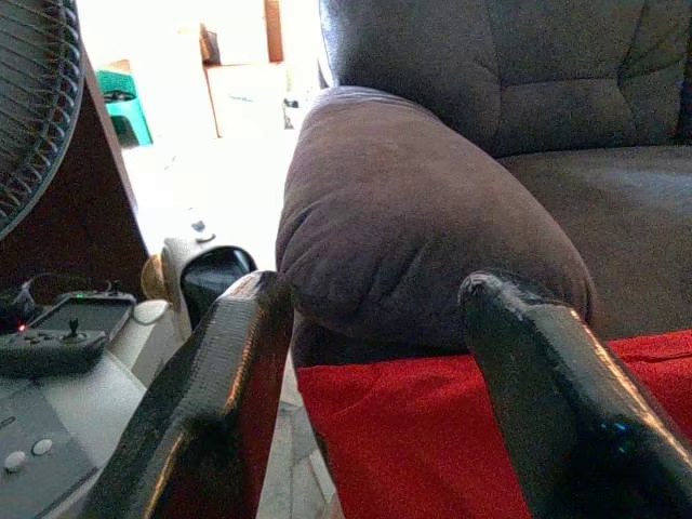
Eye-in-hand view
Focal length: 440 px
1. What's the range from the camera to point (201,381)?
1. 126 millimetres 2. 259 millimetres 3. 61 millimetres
3
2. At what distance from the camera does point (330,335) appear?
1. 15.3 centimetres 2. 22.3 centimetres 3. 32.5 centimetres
3
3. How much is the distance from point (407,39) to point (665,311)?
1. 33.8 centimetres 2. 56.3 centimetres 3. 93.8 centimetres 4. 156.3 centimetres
2
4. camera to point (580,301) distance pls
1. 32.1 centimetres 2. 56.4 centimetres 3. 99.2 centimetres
1
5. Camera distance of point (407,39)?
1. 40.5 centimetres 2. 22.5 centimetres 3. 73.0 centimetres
3
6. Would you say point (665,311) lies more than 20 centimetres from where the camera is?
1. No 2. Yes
2
